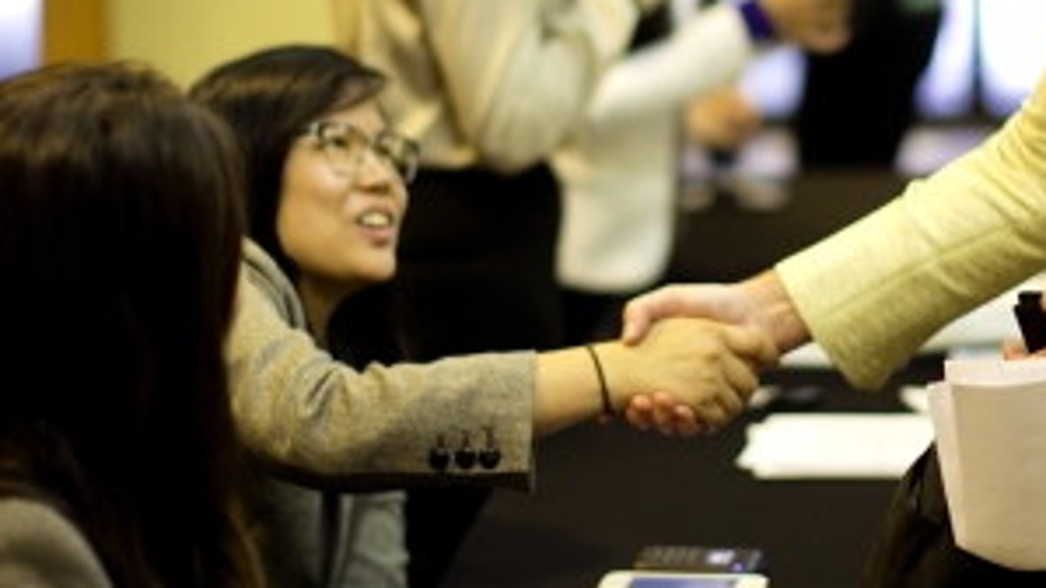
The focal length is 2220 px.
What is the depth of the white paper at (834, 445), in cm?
264.5
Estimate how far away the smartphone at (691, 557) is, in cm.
213.0
